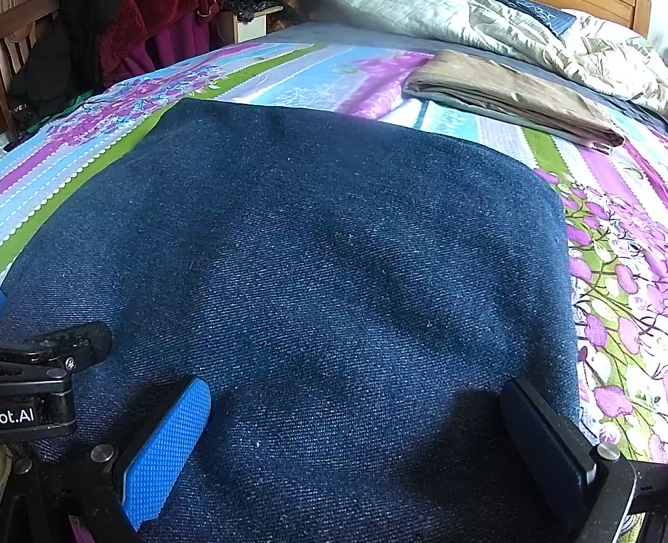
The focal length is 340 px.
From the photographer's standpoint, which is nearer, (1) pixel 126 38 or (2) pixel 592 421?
(2) pixel 592 421

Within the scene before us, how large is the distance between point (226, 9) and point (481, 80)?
3.434 feet

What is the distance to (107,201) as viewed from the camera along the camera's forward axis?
0.185m

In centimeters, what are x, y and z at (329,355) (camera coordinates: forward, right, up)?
(11.8, -0.2, -3.0)

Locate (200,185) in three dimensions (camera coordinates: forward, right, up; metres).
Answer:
(0.191, -0.082, 0.052)

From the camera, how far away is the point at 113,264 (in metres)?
0.153

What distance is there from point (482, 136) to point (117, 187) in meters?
0.361

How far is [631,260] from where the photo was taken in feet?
0.655

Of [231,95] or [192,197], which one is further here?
[231,95]

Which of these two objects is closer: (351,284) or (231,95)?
(351,284)

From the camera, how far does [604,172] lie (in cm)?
30.9

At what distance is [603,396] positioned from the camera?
127 millimetres

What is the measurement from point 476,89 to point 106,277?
0.476 m

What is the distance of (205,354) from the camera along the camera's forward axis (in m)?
0.117

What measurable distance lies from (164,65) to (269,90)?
2.226 feet

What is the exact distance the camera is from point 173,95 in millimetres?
464

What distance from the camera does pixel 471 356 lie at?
0.118m
